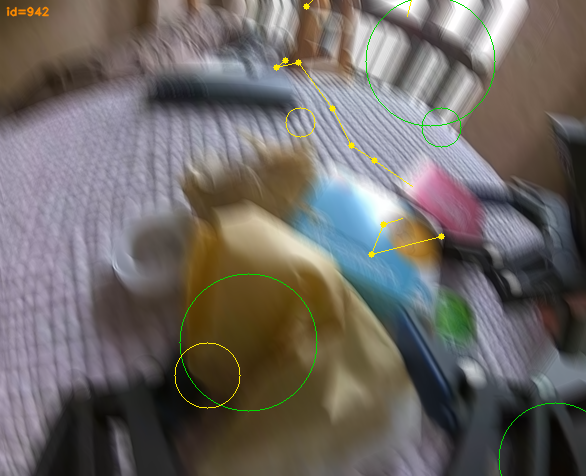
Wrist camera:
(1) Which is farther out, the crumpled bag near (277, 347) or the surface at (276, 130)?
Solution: The surface at (276, 130)
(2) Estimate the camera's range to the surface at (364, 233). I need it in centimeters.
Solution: 11.2cm
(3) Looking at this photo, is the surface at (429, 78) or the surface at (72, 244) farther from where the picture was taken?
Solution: The surface at (429, 78)
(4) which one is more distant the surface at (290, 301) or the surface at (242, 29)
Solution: The surface at (242, 29)
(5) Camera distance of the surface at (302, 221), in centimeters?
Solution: 10.7cm
